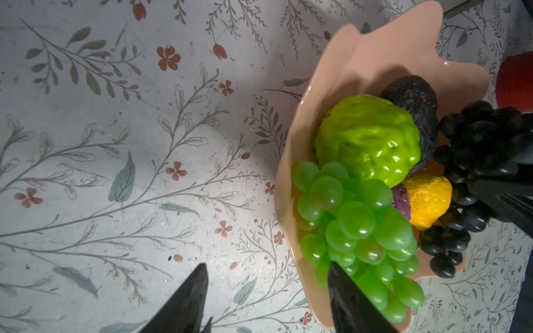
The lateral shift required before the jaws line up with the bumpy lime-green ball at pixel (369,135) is 0.071 metres right.
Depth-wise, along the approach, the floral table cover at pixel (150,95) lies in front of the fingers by 0.085 metres.
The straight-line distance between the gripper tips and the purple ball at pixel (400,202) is 0.137 metres.
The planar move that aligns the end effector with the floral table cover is 0.083 metres left and 0.070 metres up.
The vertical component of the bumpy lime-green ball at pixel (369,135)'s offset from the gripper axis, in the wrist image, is 0.049 metres up.
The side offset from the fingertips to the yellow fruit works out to 0.155 metres right.
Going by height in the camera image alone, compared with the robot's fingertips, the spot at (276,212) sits higher.
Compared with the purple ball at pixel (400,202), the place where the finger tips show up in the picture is lower.
